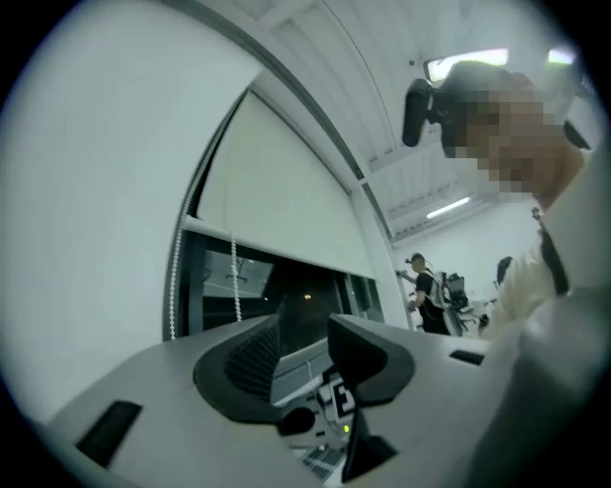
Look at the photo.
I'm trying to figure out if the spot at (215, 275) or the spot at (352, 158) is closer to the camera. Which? The spot at (215, 275)
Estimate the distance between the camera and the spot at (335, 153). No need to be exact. About 115 cm
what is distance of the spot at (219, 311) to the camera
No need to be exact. About 27 cm
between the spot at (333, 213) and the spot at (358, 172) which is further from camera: The spot at (358, 172)
